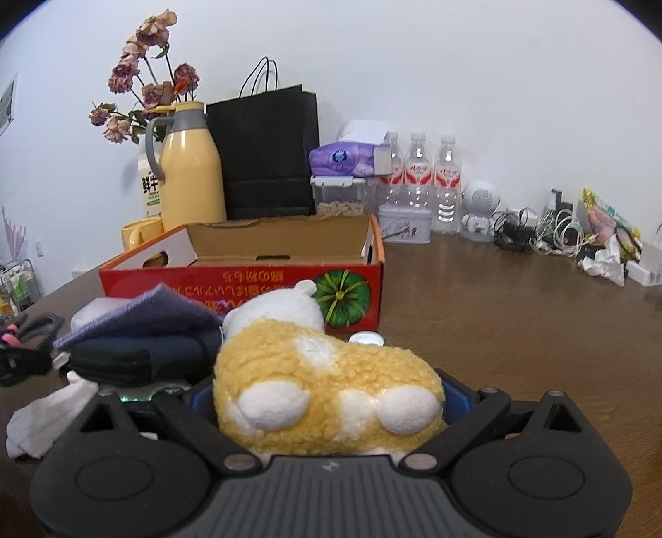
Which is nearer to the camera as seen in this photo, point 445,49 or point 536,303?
point 536,303

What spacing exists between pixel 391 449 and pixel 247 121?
678 millimetres

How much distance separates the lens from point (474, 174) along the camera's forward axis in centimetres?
60.5

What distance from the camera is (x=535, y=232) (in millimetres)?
557

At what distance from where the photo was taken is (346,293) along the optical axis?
27.3cm

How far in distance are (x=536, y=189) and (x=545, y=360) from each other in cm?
54.9

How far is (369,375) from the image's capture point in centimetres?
9.1

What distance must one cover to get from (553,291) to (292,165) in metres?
0.529

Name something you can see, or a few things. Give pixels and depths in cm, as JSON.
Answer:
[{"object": "box", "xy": [248, 282], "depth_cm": 27.5}]

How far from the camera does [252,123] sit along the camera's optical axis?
56.9 cm

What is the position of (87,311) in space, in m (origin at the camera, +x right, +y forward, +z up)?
(-0.267, 0.258, -0.013)

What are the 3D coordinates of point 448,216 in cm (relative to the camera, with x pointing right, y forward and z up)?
(25.4, 62.3, 18.0)

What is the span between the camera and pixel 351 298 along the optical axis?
0.898 feet

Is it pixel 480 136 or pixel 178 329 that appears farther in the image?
pixel 480 136

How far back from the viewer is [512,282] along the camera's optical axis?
399mm

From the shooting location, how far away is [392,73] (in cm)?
54.6

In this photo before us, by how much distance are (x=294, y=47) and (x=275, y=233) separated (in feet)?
1.655

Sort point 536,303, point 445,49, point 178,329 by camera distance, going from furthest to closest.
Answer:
point 445,49
point 536,303
point 178,329
